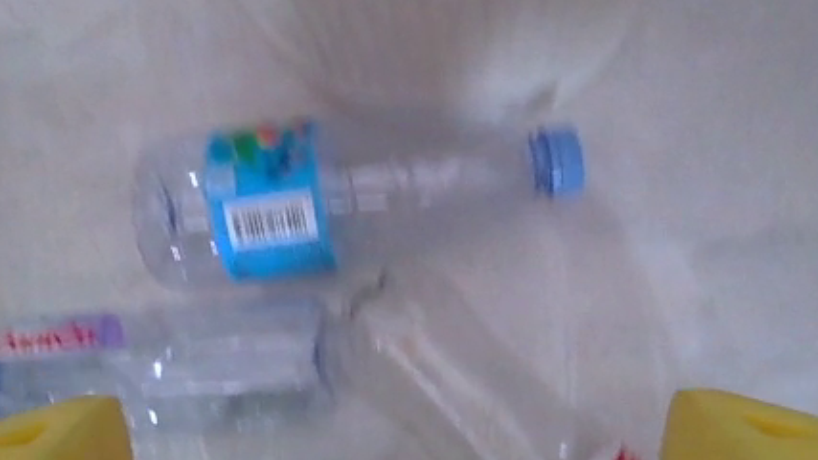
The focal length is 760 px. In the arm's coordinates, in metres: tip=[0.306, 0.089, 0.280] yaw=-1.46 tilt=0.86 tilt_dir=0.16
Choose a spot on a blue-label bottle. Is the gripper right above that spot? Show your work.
Blue-label bottle: pixel (280, 204)
Going straight down, the gripper lands at: (430, 457)
Error right in the picture ≈ -0.058 m
Error up in the picture ≈ 0.097 m
Picture right, in the arm's axes = (cos(yaw), sin(yaw)) = (cos(-1.46), sin(-1.46)) = (0.111, -0.994)
Picture up, in the arm's axes = (-sin(yaw), cos(yaw)) = (0.994, 0.111)
Move = error right × picture right + error up × picture up = -0.058 × (0.111, -0.994) + 0.097 × (0.994, 0.111) = (0.090, 0.068) m
Goal = tip + move = (0.306, 0.089) + (0.090, 0.068) = (0.396, 0.157) m
Distance to move = √(0.090² + 0.068²) = 0.113 m
Lined up (within 0.02 m)? 0.113 ≥ 0.02, so no
